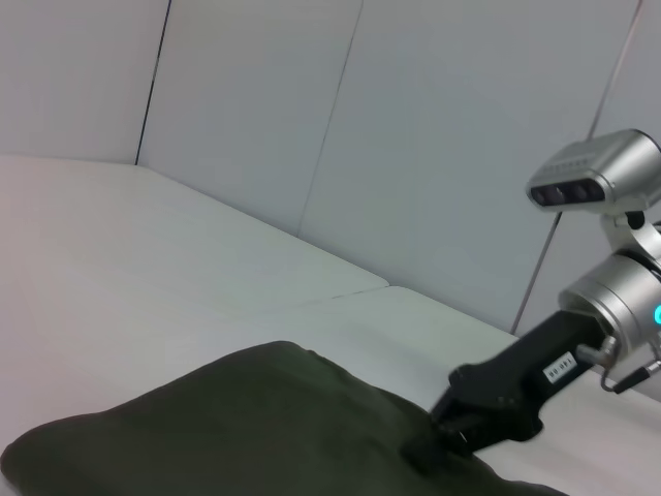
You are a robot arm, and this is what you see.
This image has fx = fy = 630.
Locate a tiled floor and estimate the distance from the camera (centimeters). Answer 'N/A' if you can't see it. N/A
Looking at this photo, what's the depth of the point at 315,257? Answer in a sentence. The point at 315,257 sits about 97.4 centimeters away.
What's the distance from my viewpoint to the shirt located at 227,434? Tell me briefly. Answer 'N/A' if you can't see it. 43.4 centimeters, roughly.
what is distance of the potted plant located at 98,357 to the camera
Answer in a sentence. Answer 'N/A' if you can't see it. N/A
